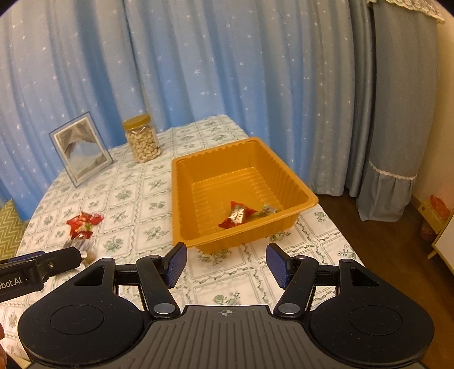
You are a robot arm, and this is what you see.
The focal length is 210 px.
Would you be wrong to say the gold lid at <142, 119> is in neither the centre nor the left of the picture? Format: JSON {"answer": "yes"}
Moving the gold lid at <142, 119> the greatest distance sideways to touch a side border, which border, right or left, would it touch? Format: JSON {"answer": "right"}
